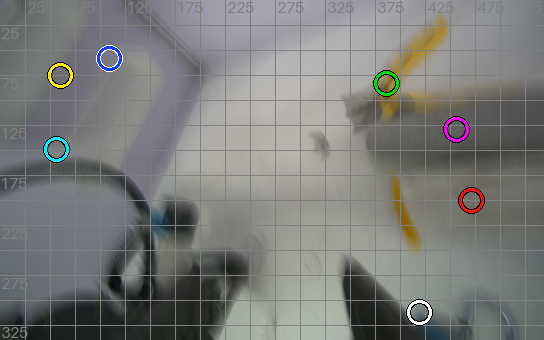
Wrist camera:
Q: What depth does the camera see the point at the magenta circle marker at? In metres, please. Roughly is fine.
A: 0.19 m
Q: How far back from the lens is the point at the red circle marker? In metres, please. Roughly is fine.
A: 0.18 m
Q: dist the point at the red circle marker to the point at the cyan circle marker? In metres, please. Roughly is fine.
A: 0.75 m
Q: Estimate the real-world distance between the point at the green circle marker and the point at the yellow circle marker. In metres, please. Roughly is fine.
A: 0.70 m
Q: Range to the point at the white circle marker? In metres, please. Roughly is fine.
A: 0.18 m
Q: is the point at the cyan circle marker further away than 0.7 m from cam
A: no
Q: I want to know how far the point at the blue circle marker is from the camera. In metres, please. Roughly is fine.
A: 0.53 m
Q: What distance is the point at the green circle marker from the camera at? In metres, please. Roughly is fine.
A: 0.27 m
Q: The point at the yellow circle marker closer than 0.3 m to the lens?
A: no
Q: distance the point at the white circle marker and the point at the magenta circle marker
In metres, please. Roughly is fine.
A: 0.17 m
